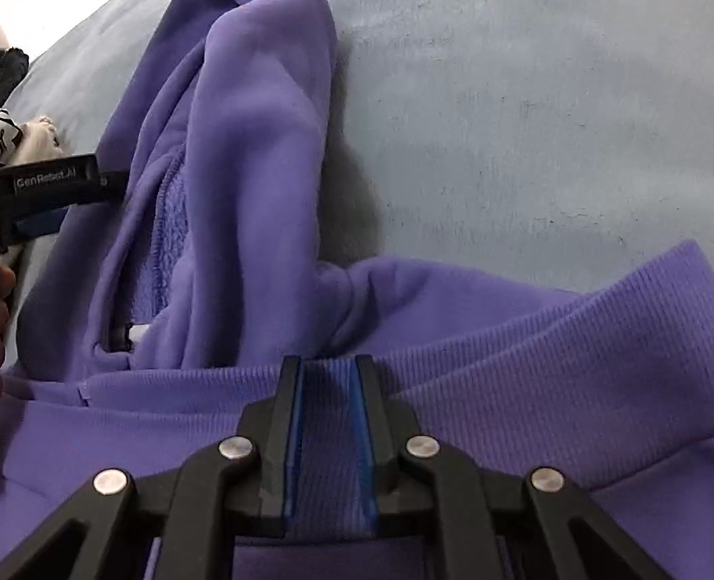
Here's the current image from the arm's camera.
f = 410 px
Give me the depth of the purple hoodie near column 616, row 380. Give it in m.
0.096 m.
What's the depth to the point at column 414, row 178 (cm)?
16.5 cm.
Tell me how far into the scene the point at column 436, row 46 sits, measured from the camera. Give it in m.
0.194 m.
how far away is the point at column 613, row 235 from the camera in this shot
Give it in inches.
5.0 in.
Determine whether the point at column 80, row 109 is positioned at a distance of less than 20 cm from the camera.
No.
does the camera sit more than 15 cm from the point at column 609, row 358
No.
